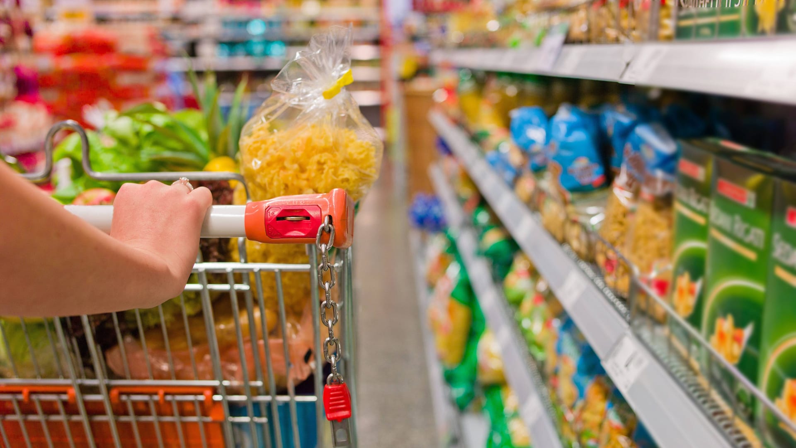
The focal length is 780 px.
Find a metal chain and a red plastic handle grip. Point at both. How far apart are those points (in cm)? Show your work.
Metal chain: at (329, 300), depth ≈ 85.5 cm
Red plastic handle grip: at (301, 218), depth ≈ 85.5 cm
Offset in the image plane ≈ 9.5 cm
Depth offset = 85.5 − 85.5 = 0.0 cm
Straight-line distance = √(offset in the image plane² + depth offset²) = √(9.5² + 0.0²) = 9.5 cm
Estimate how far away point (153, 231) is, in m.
0.779
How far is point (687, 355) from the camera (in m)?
1.011
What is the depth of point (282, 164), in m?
1.000
